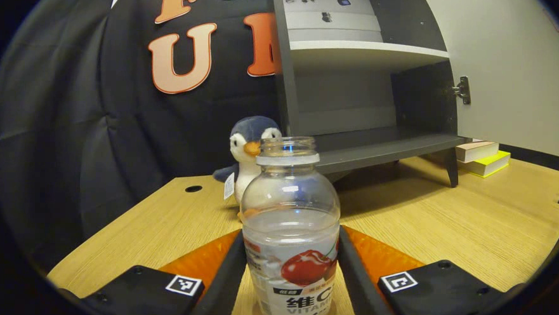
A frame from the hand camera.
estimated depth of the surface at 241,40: 64.5 cm
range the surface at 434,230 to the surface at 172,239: 47.1 cm
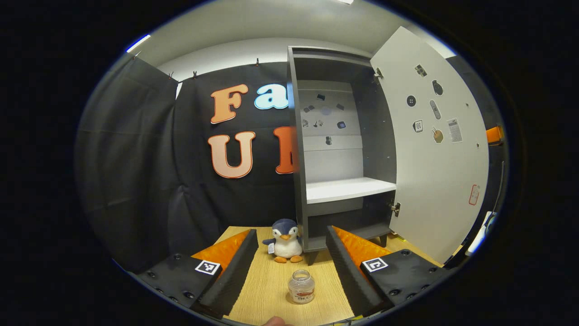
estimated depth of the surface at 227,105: 85.7 cm
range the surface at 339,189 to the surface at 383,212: 25.2 cm
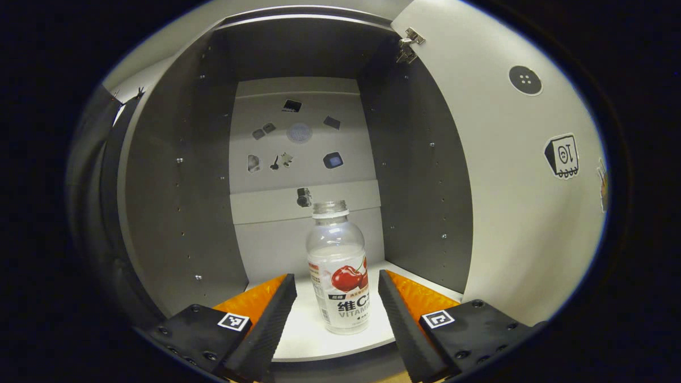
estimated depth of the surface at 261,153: 37.8 cm
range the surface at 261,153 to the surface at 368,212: 29.3 cm
